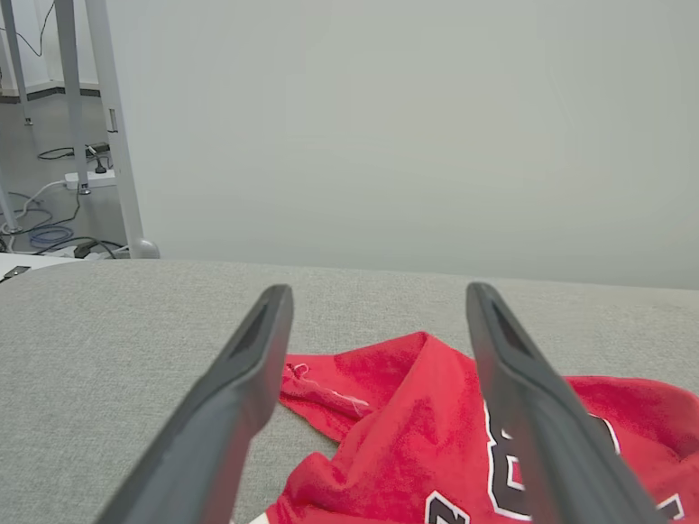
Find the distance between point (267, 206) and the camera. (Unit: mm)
About 699 mm from the camera.
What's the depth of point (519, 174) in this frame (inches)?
The depth is 25.4 in.
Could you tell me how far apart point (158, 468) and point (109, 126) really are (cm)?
I'd say 71.3 cm.
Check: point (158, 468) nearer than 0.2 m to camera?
yes
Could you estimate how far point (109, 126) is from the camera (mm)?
Somewhere near 653 mm.
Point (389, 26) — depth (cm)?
About 56.4 cm from the camera.
